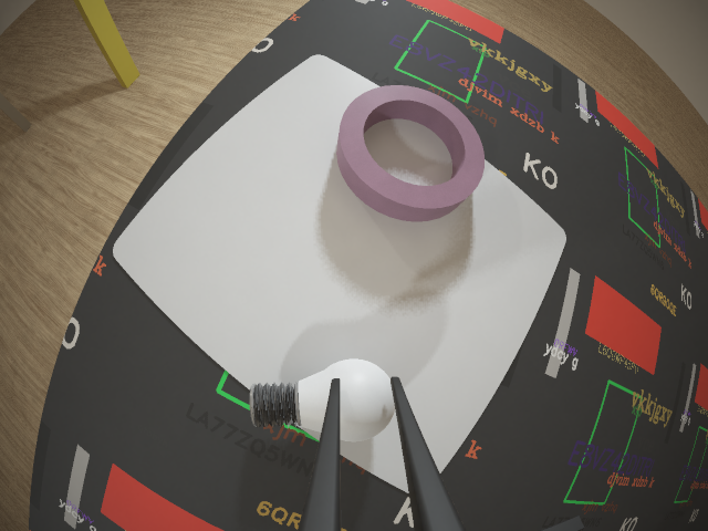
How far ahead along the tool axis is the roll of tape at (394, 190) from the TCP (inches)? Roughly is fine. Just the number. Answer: 3
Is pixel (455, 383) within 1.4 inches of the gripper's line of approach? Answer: nope
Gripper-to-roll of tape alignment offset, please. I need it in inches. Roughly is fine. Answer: 1 right; 3 up
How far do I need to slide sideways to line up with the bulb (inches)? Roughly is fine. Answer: 1 left
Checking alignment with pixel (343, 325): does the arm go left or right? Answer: left
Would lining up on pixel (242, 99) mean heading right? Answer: nope
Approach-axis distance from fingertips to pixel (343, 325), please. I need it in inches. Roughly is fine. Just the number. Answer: 2
